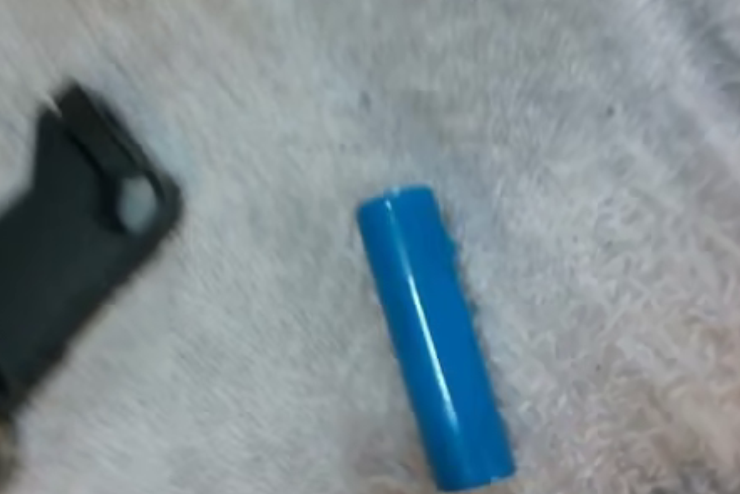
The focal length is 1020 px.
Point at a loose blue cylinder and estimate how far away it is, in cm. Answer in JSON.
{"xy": [436, 337], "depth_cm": 21.4}
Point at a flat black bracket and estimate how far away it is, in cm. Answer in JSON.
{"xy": [17, 297], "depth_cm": 23.8}
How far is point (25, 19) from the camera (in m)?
0.25
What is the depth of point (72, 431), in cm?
24.7
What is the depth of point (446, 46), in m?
0.23
